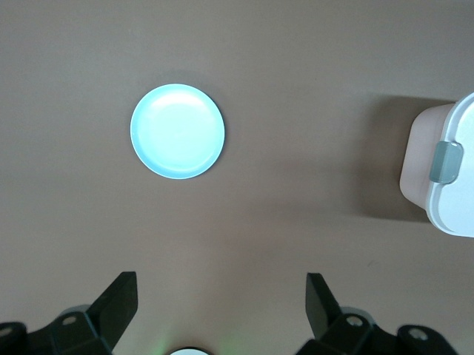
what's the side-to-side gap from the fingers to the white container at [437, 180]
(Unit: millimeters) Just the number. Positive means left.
-320
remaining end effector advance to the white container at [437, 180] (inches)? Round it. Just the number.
11
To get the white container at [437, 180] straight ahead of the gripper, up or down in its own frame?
up
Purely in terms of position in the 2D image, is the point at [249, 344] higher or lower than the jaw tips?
lower
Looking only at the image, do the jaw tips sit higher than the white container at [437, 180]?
no
